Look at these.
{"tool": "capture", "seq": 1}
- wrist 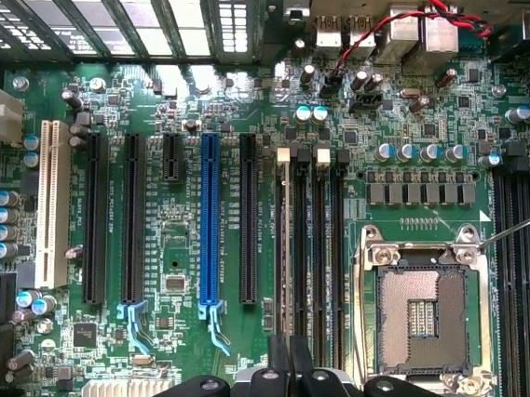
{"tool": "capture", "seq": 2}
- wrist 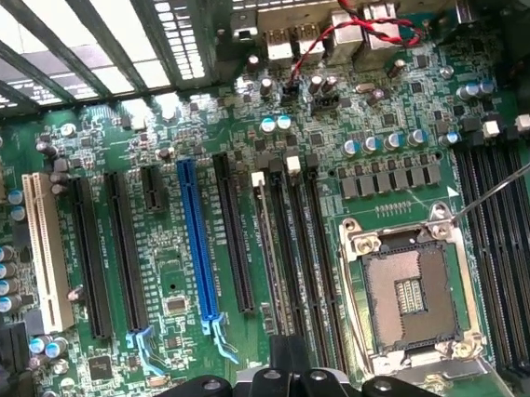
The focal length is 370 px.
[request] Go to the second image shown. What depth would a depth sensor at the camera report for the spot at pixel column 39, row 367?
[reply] Around 19.7 cm
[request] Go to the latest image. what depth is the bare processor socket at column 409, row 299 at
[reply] Around 21.5 cm
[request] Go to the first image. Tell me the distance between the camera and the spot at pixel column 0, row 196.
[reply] Around 18.8 cm
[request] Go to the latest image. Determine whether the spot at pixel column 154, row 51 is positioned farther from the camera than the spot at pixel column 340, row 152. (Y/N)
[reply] N
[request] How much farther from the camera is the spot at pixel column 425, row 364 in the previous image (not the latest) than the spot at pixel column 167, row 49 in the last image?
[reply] 2.6 cm
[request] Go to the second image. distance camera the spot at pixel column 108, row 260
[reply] Around 20.6 cm
